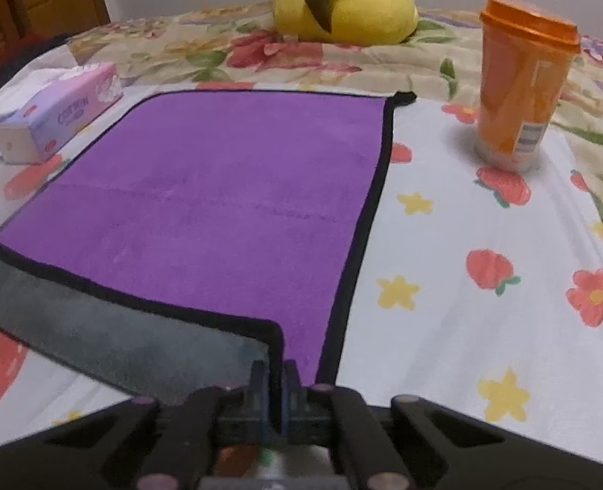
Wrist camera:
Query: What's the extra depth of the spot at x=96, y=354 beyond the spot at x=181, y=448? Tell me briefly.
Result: Close to 11.0 centimetres.
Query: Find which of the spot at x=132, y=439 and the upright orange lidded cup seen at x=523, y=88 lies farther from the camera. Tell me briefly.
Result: My answer is the upright orange lidded cup seen at x=523, y=88.
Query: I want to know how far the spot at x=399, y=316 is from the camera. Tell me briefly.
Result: It's roughly 20.6 centimetres from the lens.
